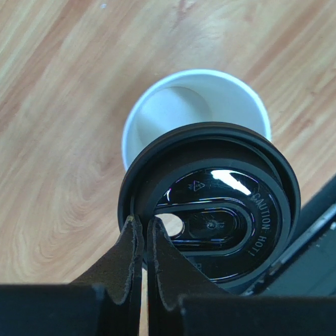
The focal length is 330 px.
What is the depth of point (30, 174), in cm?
28.6
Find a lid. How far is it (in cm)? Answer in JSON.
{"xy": [215, 213], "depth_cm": 15.1}
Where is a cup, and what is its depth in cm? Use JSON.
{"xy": [185, 106], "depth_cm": 27.3}
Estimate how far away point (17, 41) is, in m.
0.251
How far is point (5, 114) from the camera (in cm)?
26.8
